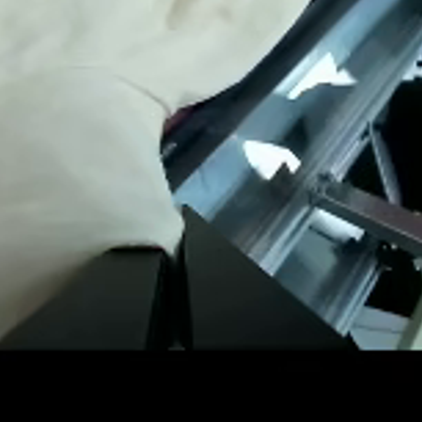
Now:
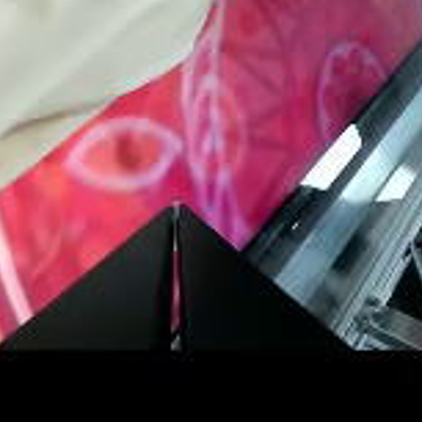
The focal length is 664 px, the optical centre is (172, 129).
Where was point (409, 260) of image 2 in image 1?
[367, 142]
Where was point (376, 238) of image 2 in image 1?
[334, 117]
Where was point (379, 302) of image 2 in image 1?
[333, 177]
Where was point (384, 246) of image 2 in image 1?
[342, 126]
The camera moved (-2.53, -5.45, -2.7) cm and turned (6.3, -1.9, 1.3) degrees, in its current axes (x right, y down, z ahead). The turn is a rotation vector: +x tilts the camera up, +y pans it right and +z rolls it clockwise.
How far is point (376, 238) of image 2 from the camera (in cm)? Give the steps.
Match in image 1: (334, 117)
Lens distortion: small
Corrected for the turn = (334, 117) rotated by (-6.3, 1.9, -1.3) degrees = (359, 186)
Parallax in y = 186 - 238 = -52 px
Pixels from centre = 186 - 129 = 57 px
Depth = (focal length · move down - pixels from centre · move ahead) / parallax = (664 · (-5.45) - 57 · (-2.7)) / (-52) = (-3618.8 - (-153.9)) / (-52) = -3464.9 / (-52) = 66.6 cm
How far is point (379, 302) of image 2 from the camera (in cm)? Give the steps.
Match in image 1: (333, 177)
Lens distortion: small
Corrected for the turn = (333, 177) rotated by (-6.3, 1.9, -1.3) degrees = (361, 248)
Parallax in y = 248 - 302 = -54 px
Pixels from centre = 248 - 129 = 119 px
Depth = (focal length · move down - pixels from centre · move ahead) / parallax = (664 · (-5.45) - 119 · (-2.7)) / (-54) = (-3618.8 - (-321.3)) / (-54) = -3297.5 / (-54) = 61.1 cm
